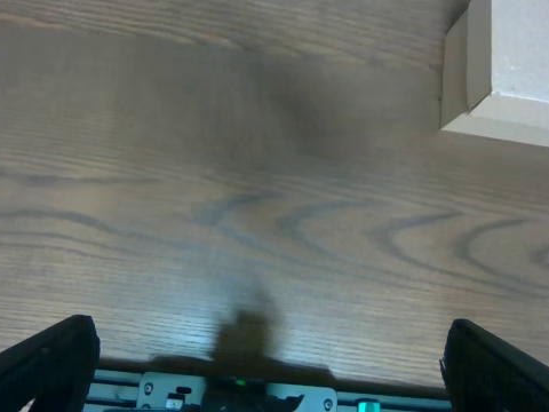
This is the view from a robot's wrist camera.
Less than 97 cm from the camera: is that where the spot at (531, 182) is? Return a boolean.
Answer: True
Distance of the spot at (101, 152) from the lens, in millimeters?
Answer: ~431 mm
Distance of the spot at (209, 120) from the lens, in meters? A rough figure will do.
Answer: ~0.45 m
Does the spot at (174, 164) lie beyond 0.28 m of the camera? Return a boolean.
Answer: True
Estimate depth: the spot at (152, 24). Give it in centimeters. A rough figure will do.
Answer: ~47 cm
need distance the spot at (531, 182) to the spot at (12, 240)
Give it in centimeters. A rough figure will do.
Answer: ~62 cm
